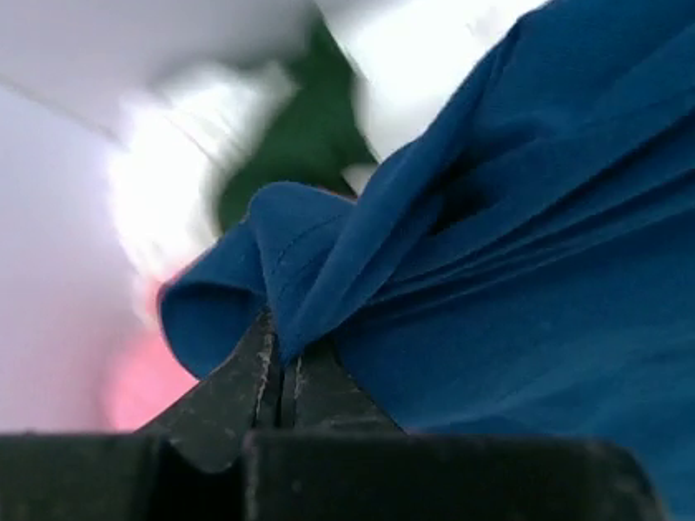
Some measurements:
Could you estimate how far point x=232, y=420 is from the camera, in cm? 8.5 cm, roughly.
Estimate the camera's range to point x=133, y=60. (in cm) Around 47.0 cm.
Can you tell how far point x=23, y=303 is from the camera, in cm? 39.4 cm, roughly.
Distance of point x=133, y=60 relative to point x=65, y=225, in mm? Around 131 mm, point to point.
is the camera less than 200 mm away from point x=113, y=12 No
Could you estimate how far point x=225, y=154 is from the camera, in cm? I'd estimate 45.8 cm.
